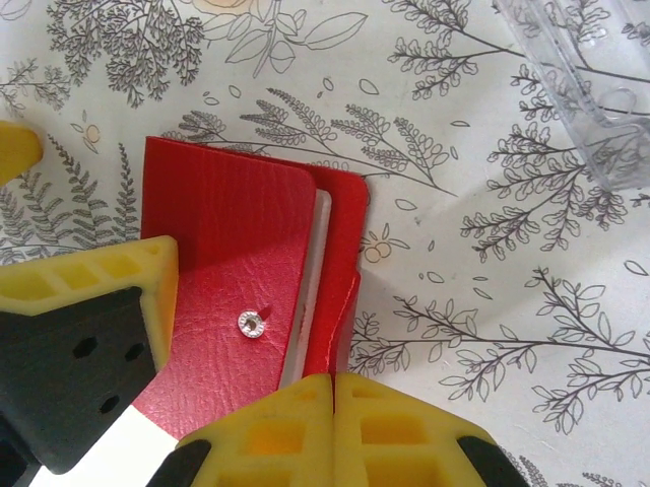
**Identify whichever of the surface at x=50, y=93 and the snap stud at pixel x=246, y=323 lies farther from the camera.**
The surface at x=50, y=93

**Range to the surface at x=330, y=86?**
12.3 cm

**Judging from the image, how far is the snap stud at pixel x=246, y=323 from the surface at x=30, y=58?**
15.4 cm

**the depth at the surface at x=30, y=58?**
17.1 cm

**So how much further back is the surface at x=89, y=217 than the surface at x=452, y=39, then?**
6.4 cm

